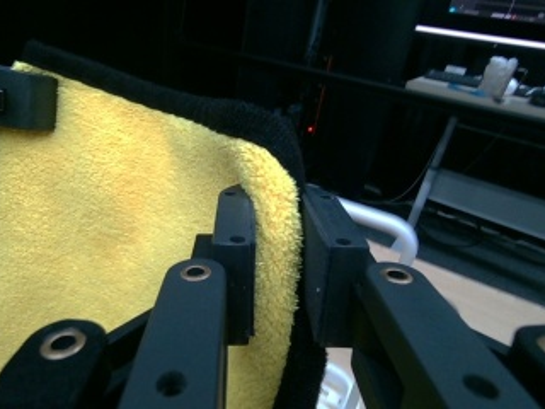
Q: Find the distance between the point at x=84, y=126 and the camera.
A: 14.3cm
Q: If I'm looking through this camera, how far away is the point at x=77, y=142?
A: 14.1cm
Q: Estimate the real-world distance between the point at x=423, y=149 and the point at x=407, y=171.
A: 13.7cm
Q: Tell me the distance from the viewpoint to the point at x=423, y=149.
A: 191.4cm
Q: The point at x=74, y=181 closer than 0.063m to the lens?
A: no
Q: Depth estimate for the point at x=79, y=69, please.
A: 14.5cm
